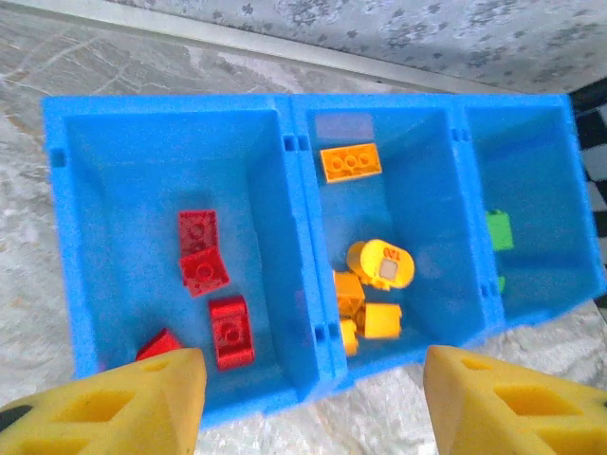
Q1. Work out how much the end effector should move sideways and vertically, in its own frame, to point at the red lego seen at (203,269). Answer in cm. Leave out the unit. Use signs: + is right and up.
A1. [-8.9, -8.9]

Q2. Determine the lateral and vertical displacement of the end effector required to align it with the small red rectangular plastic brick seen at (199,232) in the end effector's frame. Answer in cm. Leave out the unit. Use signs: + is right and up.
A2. [-9.7, -7.0]

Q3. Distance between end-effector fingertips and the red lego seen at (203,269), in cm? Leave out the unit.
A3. 22.7

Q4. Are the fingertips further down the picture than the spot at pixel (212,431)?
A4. no

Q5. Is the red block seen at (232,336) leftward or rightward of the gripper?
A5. left

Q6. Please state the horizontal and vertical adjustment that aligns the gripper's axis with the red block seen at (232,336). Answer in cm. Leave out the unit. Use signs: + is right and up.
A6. [-6.9, -15.4]

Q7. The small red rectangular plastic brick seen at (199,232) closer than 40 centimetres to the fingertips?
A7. yes

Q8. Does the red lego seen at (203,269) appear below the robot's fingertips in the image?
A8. no

